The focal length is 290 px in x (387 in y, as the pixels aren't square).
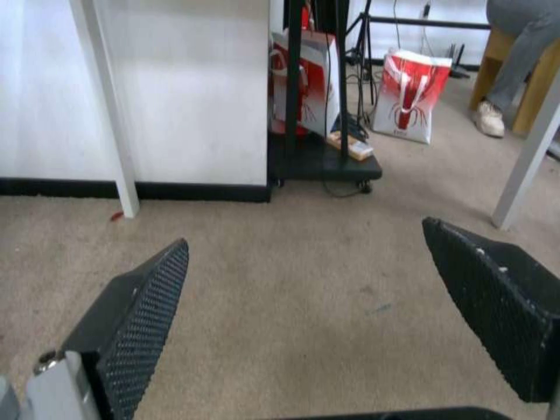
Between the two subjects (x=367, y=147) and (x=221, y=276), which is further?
(x=367, y=147)

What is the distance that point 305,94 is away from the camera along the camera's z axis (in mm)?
1036

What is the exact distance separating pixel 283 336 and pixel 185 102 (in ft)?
1.854

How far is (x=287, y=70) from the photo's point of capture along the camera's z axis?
2.992 ft

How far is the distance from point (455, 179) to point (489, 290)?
1.280 m

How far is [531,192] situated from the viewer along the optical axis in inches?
44.80

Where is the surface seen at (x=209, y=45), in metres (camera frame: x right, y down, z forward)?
(-0.198, -0.343, 0.754)

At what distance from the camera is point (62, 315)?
60.4 centimetres

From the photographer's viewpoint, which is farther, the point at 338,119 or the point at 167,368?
the point at 338,119

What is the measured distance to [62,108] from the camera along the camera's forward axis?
80.3 cm

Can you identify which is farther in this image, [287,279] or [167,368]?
[287,279]

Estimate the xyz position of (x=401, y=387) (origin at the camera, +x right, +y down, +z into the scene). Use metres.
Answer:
(0.228, 0.248, 0.543)

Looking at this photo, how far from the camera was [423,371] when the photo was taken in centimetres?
56.9

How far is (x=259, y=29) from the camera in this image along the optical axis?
744 millimetres

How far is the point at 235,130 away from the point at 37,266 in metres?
0.579

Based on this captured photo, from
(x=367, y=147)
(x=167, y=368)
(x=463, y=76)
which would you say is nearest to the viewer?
(x=167, y=368)

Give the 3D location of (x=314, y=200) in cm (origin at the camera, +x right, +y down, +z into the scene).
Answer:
(11.1, -3.7, 98.2)

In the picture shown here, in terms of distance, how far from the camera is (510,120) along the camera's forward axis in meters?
1.696

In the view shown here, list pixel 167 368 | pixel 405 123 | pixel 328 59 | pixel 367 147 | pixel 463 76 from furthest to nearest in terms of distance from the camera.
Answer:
pixel 463 76, pixel 405 123, pixel 367 147, pixel 328 59, pixel 167 368

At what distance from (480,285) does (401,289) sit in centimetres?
69.5

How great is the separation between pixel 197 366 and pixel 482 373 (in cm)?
57.3

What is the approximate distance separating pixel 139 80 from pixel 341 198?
0.694 m

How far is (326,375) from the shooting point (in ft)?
1.803
